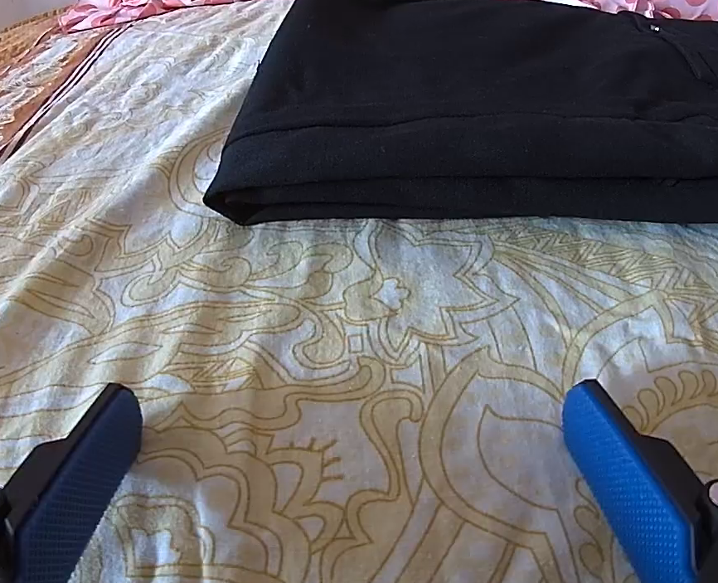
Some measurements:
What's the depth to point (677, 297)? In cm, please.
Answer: 14.2
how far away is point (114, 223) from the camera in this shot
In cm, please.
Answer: 16.9
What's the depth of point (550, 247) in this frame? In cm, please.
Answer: 16.2
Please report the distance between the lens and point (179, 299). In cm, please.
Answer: 14.6
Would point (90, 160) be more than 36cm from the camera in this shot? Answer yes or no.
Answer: No.
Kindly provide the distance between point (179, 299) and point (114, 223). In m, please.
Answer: 0.050
